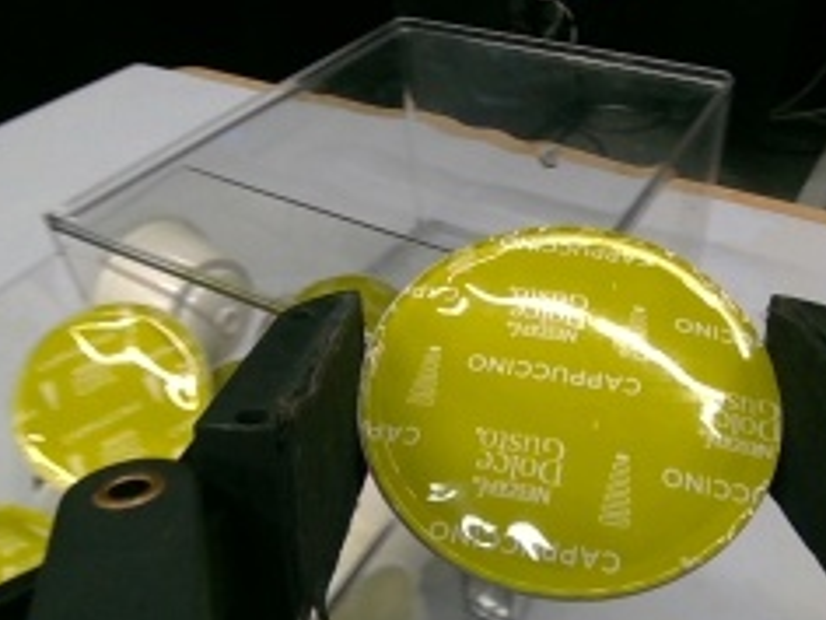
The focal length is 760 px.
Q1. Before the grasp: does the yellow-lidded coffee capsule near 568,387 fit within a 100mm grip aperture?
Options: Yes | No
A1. Yes

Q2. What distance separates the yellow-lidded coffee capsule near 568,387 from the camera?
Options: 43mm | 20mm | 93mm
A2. 93mm

